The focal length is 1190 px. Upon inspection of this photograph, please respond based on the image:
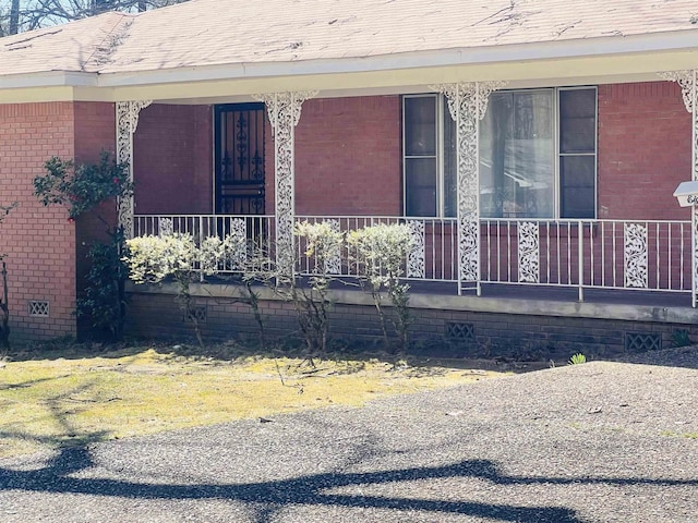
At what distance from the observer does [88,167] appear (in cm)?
1403

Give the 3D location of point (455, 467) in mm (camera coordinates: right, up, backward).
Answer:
(632, -1228, -7090)

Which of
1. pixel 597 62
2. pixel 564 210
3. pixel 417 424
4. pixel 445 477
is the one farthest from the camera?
pixel 564 210

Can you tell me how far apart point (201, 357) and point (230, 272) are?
1.98 meters

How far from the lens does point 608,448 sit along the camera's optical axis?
7.42 meters

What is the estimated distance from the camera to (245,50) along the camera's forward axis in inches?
535

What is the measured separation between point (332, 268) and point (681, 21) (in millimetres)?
4873

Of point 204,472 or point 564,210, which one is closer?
point 204,472

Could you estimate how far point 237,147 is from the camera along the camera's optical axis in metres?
16.2

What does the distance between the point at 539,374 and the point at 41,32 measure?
10.1 metres

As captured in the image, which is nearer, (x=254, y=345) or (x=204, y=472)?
(x=204, y=472)

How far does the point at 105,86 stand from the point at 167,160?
6.74 ft

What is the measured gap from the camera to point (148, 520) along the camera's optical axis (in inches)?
248

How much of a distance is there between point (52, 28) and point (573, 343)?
9530 mm

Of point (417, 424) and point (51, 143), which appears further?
point (51, 143)

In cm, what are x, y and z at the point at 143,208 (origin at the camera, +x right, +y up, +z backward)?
(-264, 68, -1533)

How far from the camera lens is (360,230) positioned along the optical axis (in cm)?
1218

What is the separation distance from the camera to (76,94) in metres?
14.1

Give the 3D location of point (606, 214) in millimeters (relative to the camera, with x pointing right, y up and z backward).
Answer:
(2831, 521, -13102)

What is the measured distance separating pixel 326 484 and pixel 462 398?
2.65m

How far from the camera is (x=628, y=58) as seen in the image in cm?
1111

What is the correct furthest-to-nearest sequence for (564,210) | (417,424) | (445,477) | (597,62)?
(564,210) > (597,62) > (417,424) > (445,477)

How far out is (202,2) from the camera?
17.7 m
